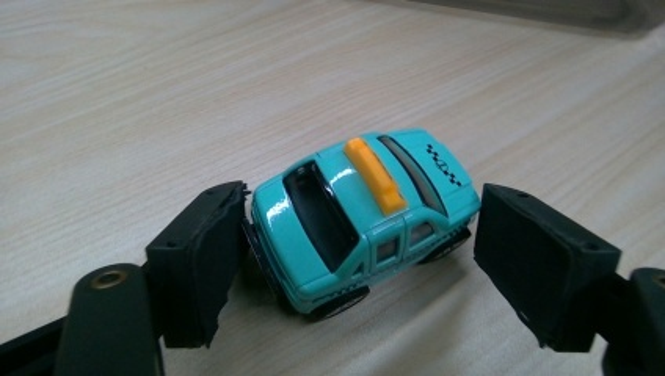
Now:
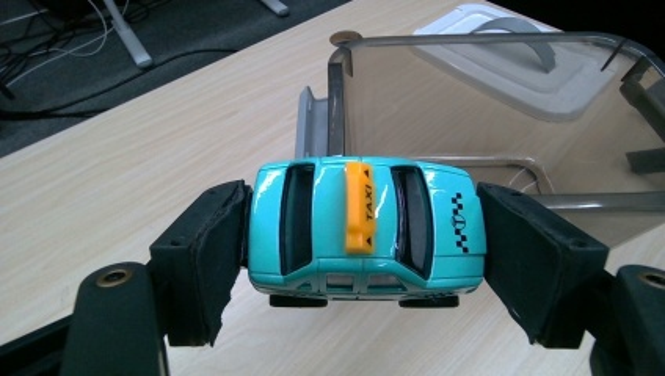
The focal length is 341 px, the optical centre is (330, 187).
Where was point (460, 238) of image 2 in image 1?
moved
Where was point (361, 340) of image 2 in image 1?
[270, 62]
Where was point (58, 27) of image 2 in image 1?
out of view
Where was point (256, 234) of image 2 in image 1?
moved
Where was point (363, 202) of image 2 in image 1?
moved
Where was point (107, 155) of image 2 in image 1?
out of view
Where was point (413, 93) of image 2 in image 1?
out of view
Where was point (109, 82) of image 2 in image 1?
out of view
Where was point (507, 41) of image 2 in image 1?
out of view
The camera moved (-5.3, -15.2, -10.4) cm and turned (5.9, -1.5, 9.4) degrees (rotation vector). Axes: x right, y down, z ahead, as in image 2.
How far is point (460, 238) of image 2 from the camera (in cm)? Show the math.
Match in image 1: it moved, so can't triangulate
Estimated depth ≈ 8.6 cm
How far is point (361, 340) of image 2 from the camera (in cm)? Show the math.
Match in image 1: (270, 62)
Lens distortion: small
Without the rotation = (270, 62) rotated by (-5.9, 1.5, -9.4) degrees = (265, 111)
Shift in y = 111 - 340 = -229 px
Pixels from centre = 111 - 187 = -76 px
Depth = (focal length × move down - pixels from centre × move ahead) / shift = (341 × (-15.2) - (-76) × (-10.4)) / (-229) = (-5183.2 - 790.4) / (-229) = -5973.6 / (-229) = 26.1 cm
